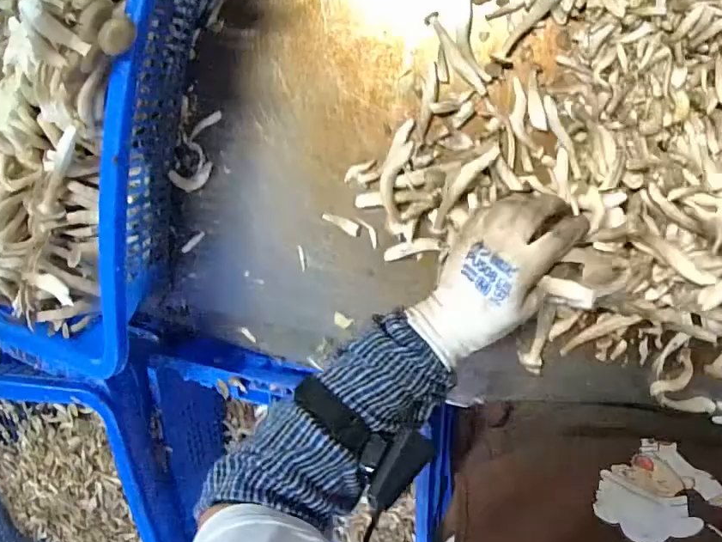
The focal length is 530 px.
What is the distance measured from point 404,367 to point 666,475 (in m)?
0.22

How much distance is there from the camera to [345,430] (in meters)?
0.40

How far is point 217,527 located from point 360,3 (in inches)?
18.98

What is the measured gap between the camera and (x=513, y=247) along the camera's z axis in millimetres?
400

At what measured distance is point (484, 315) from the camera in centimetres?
41.6

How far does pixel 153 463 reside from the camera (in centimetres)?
67.1

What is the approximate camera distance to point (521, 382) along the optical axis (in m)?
0.54

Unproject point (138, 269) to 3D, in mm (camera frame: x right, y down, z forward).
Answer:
(-253, -5, 547)

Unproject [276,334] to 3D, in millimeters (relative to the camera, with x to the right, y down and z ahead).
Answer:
(-103, 71, 614)

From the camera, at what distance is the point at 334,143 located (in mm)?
541

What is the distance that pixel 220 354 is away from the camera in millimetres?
700

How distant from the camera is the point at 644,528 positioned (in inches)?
9.86

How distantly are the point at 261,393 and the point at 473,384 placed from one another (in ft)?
0.83

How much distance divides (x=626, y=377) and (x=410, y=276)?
254 mm

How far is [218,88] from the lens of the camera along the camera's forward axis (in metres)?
0.57

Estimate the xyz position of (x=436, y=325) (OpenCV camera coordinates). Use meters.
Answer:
(0.063, 0.045, 0.436)
